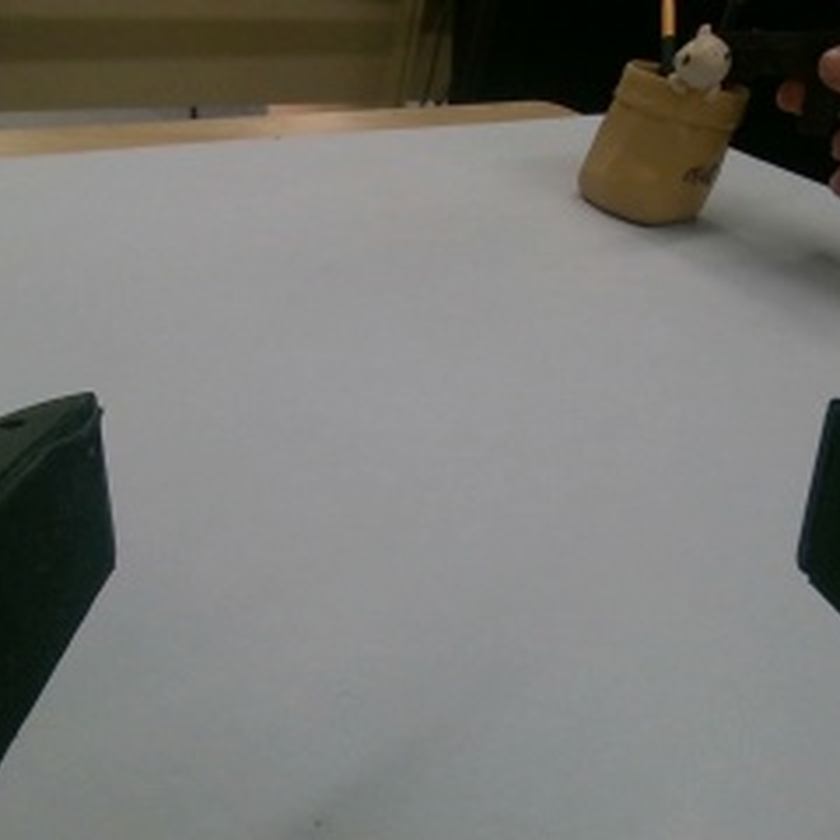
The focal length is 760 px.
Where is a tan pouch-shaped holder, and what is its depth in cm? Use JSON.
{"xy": [659, 148], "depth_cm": 42.5}
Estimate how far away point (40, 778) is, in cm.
14.3
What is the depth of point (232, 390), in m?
0.250
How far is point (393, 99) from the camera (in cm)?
195.9
